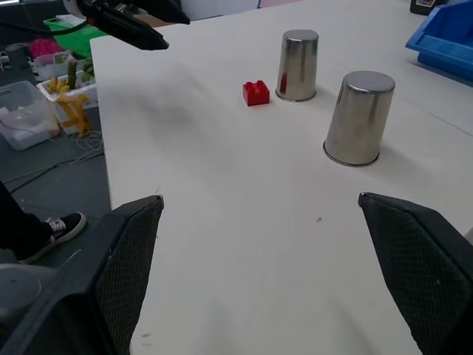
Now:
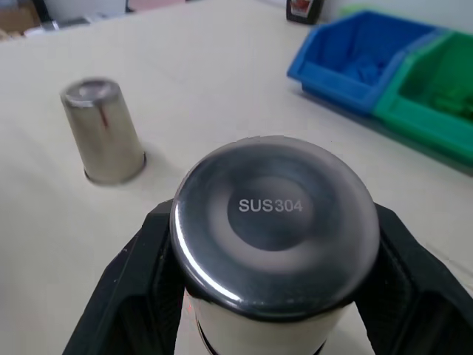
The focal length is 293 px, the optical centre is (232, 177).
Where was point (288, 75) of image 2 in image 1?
[407, 46]
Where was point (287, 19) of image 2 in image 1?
[411, 11]
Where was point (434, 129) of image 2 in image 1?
out of view
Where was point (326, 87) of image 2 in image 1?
[440, 54]
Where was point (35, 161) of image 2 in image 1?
[220, 83]
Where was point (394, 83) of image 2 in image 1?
out of view
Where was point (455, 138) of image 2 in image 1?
out of view
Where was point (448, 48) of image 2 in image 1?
out of view
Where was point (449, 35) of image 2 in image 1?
out of view
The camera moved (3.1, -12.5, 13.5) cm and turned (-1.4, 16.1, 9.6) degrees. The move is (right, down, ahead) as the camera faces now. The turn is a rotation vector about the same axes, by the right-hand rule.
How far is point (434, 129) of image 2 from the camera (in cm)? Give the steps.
Same point in image 1: out of view, so can't triangulate
Depth by eye ≈ 30.9 cm
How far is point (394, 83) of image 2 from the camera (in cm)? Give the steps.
Same point in image 1: out of view, so can't triangulate
Depth by eye ≈ 32.3 cm
